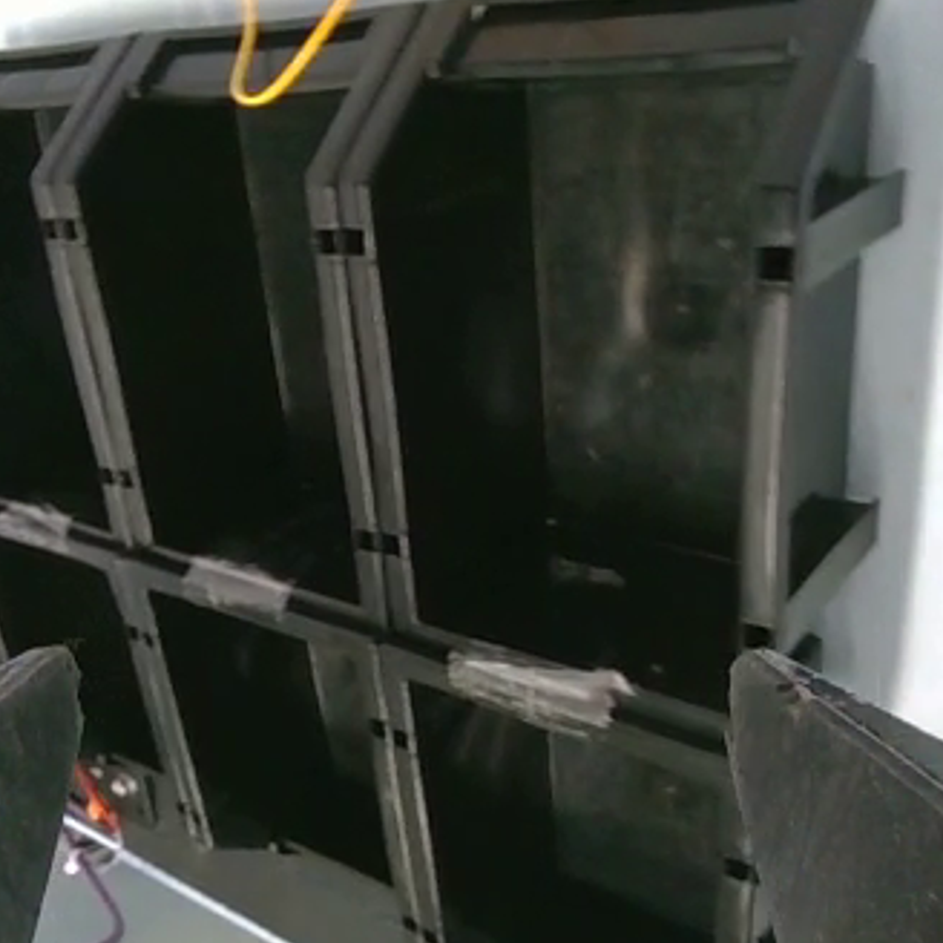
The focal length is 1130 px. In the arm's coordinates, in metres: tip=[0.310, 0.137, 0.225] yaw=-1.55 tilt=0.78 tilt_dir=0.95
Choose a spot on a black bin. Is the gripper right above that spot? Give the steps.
Black bin: pixel (610, 205)
Spot straight below the gripper: (781, 399)
Gap right in the picture: about -0.084 m
Gap up in the picture: about 0.021 m
Picture right, in the arm's axes = (cos(yaw), sin(yaw)) = (cos(-1.55), sin(-1.55)) = (0.021, -1.000)
Picture up, in the arm's axes = (-sin(yaw), cos(yaw)) = (1.000, 0.021)
Move = gap right * picture right + gap up * picture up = -0.084 * (0.021, -1.000) + 0.021 * (1.000, 0.021) = (0.019, 0.084) m
New position = tip + move = (0.310, 0.137) + (0.019, 0.084) = (0.329, 0.221) m
Length of the move = sqrt(0.019^2 + 0.084^2) = 0.086 m
Lined up (within 0.02 m)? 0.086 >= 0.02, so no
